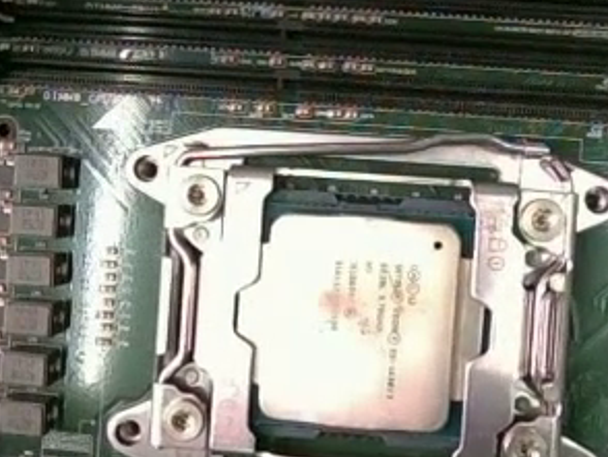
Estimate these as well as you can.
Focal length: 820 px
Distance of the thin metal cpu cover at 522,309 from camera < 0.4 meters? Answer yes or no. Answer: yes
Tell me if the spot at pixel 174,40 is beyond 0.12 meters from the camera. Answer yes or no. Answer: yes
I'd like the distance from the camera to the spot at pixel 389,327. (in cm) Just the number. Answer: 16.4
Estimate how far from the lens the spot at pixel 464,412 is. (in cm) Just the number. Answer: 16.5
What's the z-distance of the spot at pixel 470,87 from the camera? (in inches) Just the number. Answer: 6.6
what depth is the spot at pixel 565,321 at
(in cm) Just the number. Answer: 16.5
